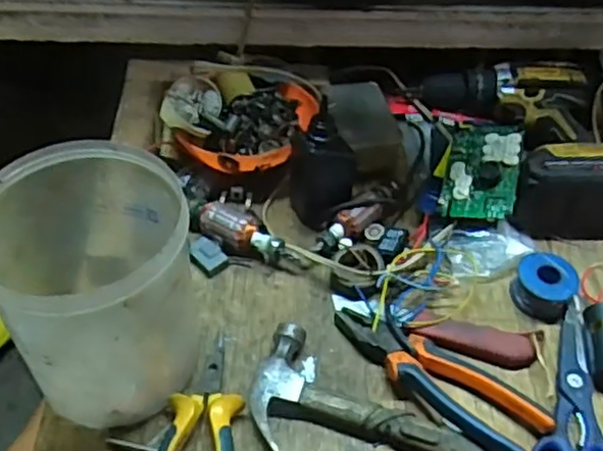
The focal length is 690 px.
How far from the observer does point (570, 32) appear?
0.819 m

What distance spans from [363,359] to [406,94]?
35.8cm

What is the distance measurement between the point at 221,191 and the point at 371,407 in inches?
10.72

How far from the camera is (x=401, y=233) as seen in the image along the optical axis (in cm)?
65.0

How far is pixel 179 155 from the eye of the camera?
0.713 metres

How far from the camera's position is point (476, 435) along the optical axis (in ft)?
1.681

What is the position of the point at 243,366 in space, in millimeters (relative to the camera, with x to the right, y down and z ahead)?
(-48, 118, 576)

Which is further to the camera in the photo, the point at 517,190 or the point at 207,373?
the point at 517,190

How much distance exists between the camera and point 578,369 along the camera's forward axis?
564 mm

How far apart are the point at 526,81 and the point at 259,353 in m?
0.426

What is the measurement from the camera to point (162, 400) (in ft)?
1.766

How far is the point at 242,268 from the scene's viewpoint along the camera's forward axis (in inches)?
25.19

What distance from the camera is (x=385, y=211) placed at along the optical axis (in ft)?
2.218

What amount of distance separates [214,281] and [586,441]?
33.8 centimetres

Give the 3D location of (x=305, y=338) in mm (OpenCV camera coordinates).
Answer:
(4, 96, 587)

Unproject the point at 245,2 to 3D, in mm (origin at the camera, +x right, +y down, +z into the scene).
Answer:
(-62, -246, 759)

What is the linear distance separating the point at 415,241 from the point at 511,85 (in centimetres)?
23.7

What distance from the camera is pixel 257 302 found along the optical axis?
0.618 meters

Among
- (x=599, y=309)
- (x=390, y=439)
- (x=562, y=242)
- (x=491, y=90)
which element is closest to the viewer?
(x=390, y=439)

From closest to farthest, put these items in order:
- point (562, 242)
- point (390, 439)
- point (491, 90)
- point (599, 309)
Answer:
point (390, 439) → point (599, 309) → point (562, 242) → point (491, 90)

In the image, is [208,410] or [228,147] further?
[228,147]

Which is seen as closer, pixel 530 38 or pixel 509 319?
pixel 509 319

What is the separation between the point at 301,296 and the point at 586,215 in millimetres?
300
